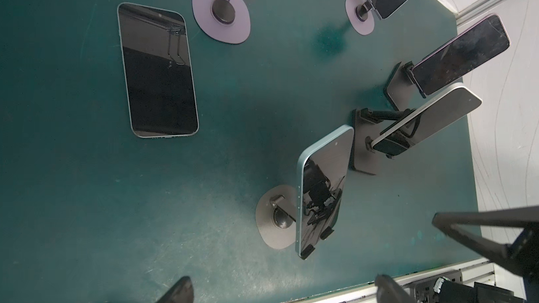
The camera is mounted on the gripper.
- Set the gripper width for the dark phone @ 484,40: how wide is it? Tell me briefly.
- Roughly 2.7 inches.
